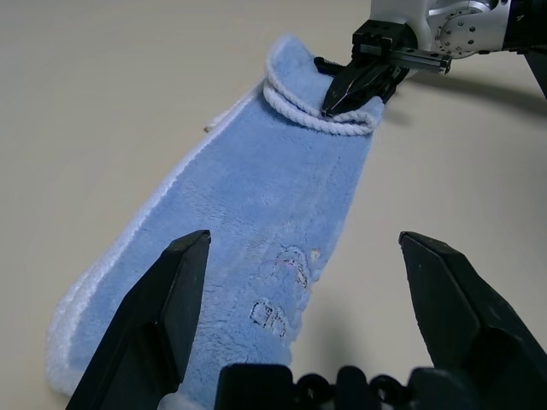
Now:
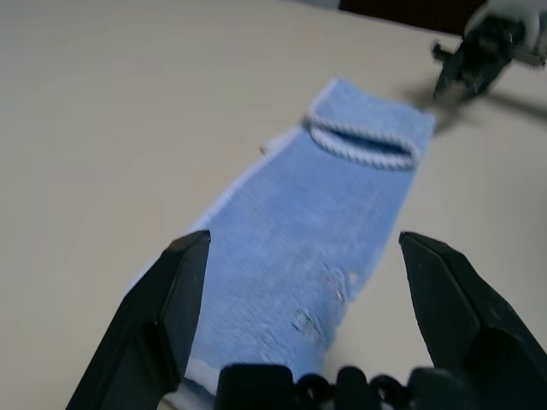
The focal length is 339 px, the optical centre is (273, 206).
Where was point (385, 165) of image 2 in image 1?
[342, 131]
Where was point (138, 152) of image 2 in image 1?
[66, 144]
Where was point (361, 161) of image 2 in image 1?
[317, 128]
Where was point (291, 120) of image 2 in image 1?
[238, 92]
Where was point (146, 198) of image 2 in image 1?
[77, 196]
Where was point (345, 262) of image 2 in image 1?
[305, 240]
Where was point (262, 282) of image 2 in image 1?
[214, 274]
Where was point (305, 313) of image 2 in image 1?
[264, 303]
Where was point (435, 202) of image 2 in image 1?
[396, 163]
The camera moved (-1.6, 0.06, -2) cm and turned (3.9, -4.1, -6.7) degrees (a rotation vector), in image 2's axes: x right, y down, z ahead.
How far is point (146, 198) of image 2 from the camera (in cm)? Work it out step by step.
Match in image 1: (77, 196)
Lens distortion: small
Corrected for the turn = (77, 196) rotated by (-3.9, 4.1, 6.7) degrees = (109, 198)
Parallax in x = 109 - 146 = -37 px
Pixels from centre = 109 - 273 = -164 px
Depth = (focal length * move right - pixels from centre * move ahead) / parallax = (339 * (-1.6) - (-164) * (-2)) / (-37) = (-542.4 - 328) / (-37) = -870.4 / (-37) = 23.5 cm
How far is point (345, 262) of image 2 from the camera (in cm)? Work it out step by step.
Match in image 1: (305, 240)
Lens distortion: small
Corrected for the turn = (305, 240) rotated by (-3.9, 4.1, 6.7) degrees = (324, 269)
Parallax in x = 324 - 345 = -21 px
Pixels from centre = 324 - 273 = 51 px
Depth = (focal length * move right - pixels from centre * move ahead) / parallax = (339 * (-1.6) - 51 * (-2)) / (-21) = (-542.4 - (-102)) / (-21) = -440.4 / (-21) = 21.0 cm
